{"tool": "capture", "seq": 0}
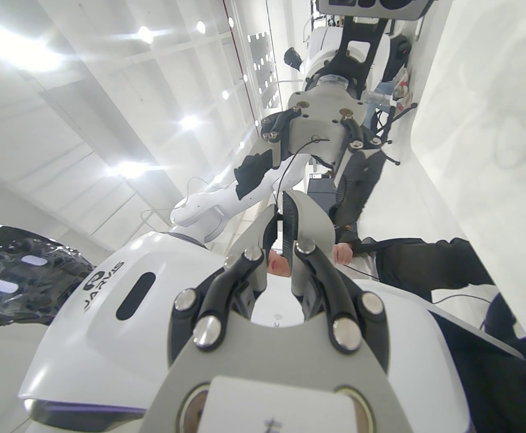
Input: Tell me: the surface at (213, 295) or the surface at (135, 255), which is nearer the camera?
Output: the surface at (213, 295)
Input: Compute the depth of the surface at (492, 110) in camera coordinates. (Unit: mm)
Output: 216 mm
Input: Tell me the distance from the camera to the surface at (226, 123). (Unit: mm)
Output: 5066 mm
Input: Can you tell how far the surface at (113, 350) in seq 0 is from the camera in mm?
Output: 249 mm
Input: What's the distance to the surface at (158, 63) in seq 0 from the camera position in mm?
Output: 3443 mm
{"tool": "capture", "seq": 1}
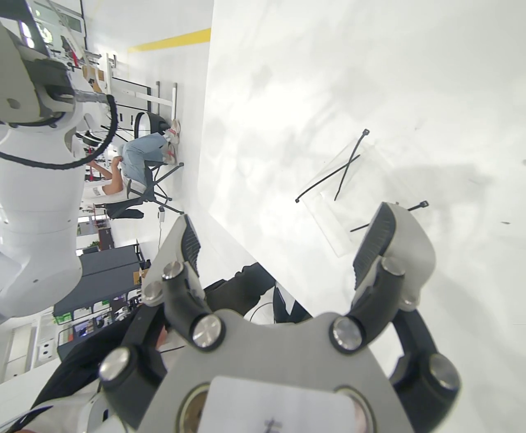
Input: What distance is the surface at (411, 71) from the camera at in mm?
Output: 175 mm
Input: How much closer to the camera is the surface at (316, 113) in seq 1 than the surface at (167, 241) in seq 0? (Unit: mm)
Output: 129 mm
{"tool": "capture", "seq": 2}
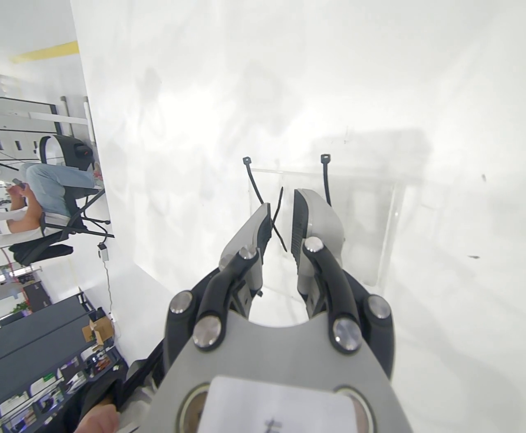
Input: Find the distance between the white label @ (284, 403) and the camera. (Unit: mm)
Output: 45 mm
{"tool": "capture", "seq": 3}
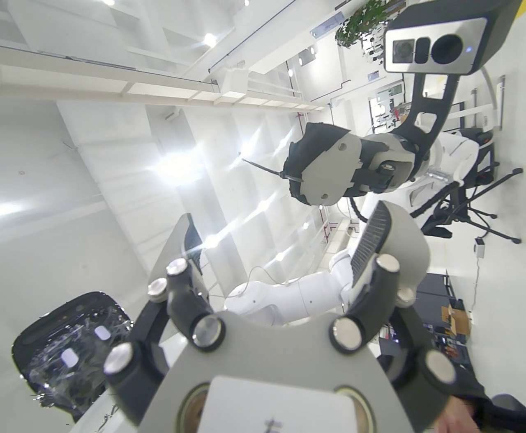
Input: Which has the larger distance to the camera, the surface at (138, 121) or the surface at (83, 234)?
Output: the surface at (138, 121)
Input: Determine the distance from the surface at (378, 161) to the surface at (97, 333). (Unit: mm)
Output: 622 mm
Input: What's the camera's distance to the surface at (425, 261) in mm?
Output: 75 mm
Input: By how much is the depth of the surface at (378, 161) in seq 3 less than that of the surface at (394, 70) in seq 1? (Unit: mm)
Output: 37 mm
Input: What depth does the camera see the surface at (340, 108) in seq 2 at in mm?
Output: 127 mm
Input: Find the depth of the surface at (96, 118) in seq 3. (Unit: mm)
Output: 3526 mm
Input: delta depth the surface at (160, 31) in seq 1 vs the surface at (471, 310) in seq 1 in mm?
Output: 2269 mm
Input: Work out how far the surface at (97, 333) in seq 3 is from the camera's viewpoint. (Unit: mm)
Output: 396 mm
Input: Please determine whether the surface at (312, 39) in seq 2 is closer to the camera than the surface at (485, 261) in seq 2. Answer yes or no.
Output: no
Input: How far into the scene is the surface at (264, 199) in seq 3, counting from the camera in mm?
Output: 6043 mm
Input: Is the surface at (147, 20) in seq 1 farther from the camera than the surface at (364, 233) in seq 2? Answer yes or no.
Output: yes
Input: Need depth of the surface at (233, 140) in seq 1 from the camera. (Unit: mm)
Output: 386 mm
